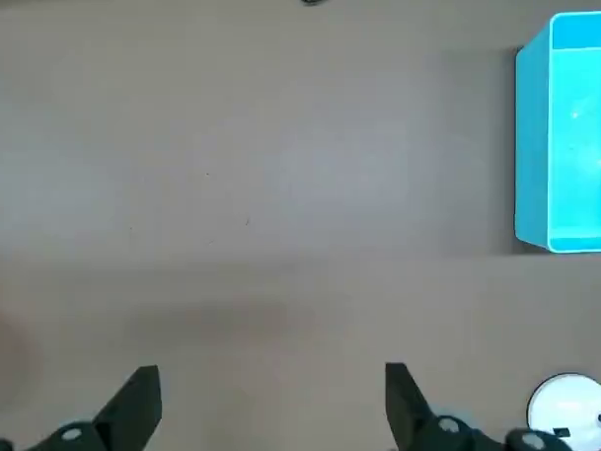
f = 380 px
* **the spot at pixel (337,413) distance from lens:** 64 cm
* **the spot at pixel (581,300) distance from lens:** 62 cm
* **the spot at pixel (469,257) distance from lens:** 62 cm
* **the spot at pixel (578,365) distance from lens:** 63 cm
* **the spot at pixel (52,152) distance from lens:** 62 cm
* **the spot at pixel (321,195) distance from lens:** 62 cm
